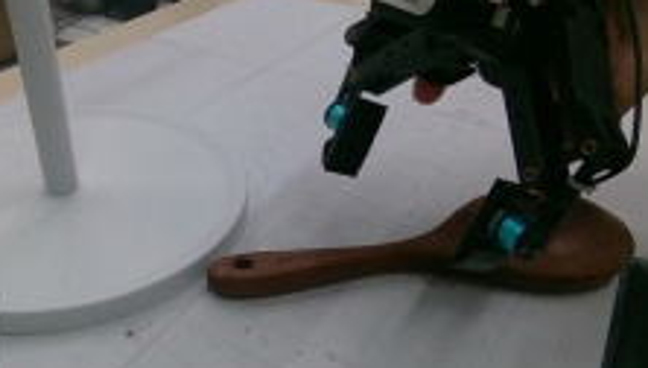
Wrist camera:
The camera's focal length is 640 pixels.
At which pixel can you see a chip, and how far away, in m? Not in the image
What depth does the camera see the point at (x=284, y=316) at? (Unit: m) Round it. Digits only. 0.30
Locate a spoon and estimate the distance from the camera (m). (x=345, y=270), 0.32 m
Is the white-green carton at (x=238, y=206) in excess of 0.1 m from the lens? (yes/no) Not in view
